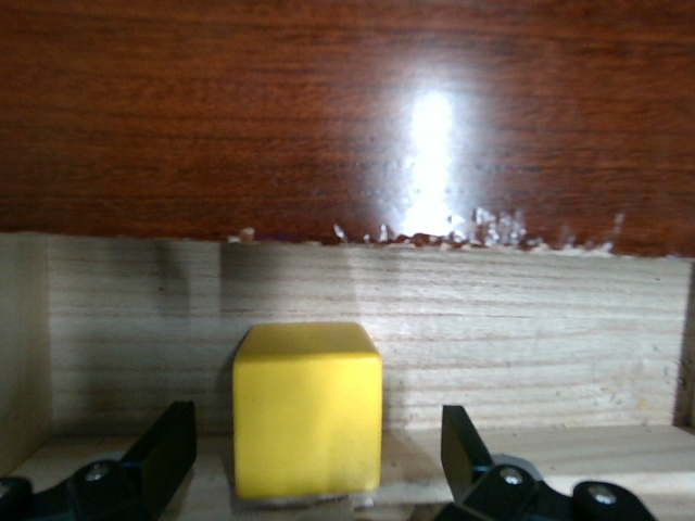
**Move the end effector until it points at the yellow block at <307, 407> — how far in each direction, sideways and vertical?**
4 mm left and 14 mm up, then it's aligned.

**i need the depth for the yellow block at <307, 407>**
Roughly 139 mm from the viewpoint.

